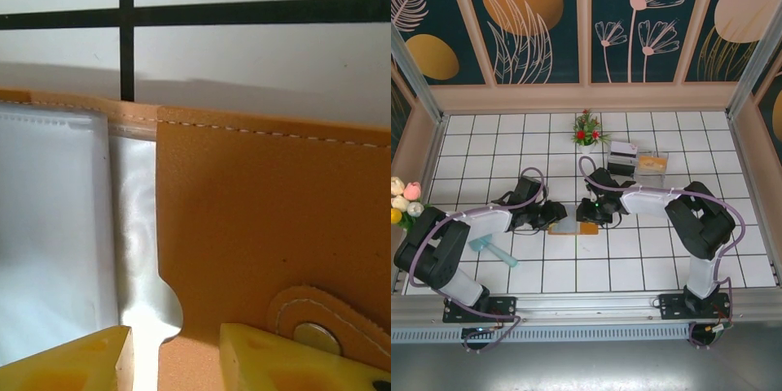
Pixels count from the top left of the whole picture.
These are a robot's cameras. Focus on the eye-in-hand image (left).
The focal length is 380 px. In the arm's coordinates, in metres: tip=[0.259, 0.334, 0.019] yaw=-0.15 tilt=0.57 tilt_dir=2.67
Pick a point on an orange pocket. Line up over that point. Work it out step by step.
Orange pocket: at (305, 218)
Spot straight below the gripper: (183, 338)
Error right in the picture ~ 0.028 m
Error up in the picture ~ 0.036 m
Picture right, in the arm's axes = (cos(yaw), sin(yaw)) = (cos(-0.15), sin(-0.15)) = (0.989, -0.149)
Picture up, in the arm's axes = (-sin(yaw), cos(yaw)) = (0.149, 0.989)
Move = error right * picture right + error up * picture up = 0.028 * (0.989, -0.149) + 0.036 * (0.149, 0.989) = (0.033, 0.031) m
New position = tip + move = (0.259, 0.334) + (0.033, 0.031) = (0.292, 0.365) m
Length of the move = sqrt(0.033**2 + 0.031**2) = 0.045 m
Lined up before the move (within 0.02 m)? 0.045 >= 0.02, so no
